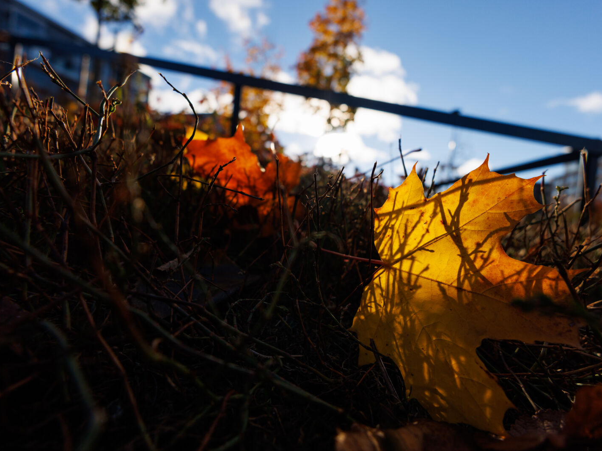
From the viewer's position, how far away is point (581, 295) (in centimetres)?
76

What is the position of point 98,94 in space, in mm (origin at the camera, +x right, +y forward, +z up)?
(-2026, 3526, 1319)

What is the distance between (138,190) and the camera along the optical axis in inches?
34.4

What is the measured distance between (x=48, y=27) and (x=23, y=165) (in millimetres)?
36299

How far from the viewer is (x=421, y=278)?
70 cm

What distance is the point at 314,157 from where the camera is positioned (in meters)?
2.26

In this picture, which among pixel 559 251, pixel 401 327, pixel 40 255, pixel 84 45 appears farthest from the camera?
pixel 84 45

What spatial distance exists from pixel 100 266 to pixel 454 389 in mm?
586

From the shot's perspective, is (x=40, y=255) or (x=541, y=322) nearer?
(x=40, y=255)

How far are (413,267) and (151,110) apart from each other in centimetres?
250

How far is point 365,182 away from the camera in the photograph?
1635 millimetres

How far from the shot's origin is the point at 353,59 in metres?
12.8

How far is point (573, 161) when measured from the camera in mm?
2474

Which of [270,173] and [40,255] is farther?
[270,173]

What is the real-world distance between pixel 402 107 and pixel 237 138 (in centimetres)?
191

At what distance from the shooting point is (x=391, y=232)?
0.73 metres

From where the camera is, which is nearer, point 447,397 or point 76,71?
point 447,397

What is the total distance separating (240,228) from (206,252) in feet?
1.34

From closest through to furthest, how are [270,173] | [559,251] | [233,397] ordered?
[233,397] → [270,173] → [559,251]

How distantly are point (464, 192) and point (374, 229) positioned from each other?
0.20 m

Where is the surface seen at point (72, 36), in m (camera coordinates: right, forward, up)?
(-18.12, 27.99, 15.01)

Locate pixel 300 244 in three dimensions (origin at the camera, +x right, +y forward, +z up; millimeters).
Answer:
(0, 431, -23)

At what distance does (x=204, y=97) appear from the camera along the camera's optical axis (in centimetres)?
306
